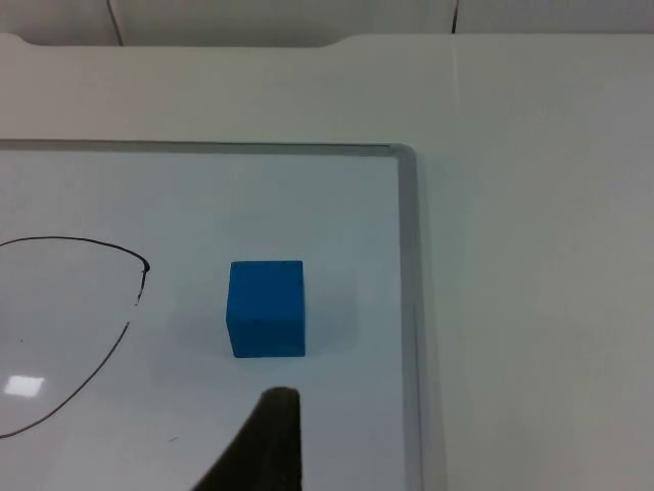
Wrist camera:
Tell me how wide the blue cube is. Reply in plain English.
Edge to edge, the blue cube spans 1.9 inches.
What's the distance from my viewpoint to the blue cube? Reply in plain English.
From the lens, the blue cube is about 15.5 inches away.
